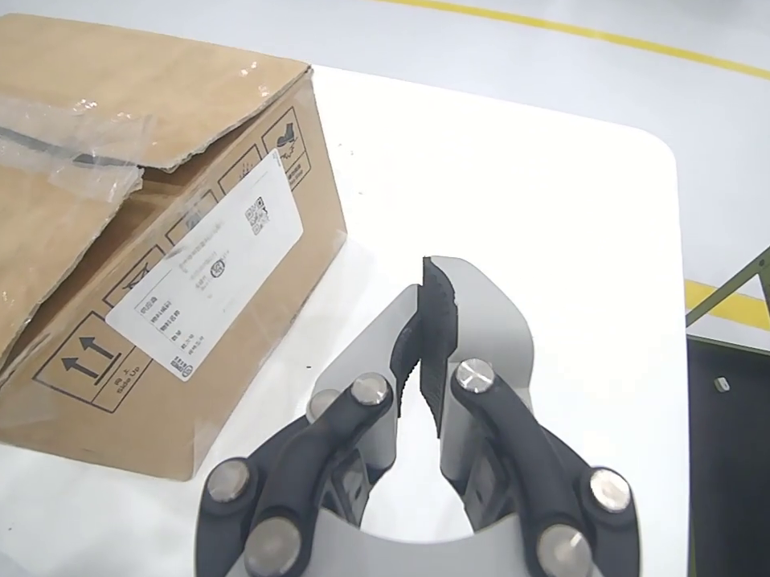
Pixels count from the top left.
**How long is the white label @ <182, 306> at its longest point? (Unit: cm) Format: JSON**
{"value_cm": 12.5}

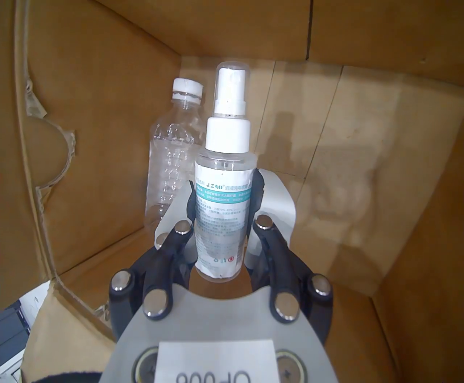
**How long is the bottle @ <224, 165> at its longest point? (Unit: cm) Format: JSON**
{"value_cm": 14.5}

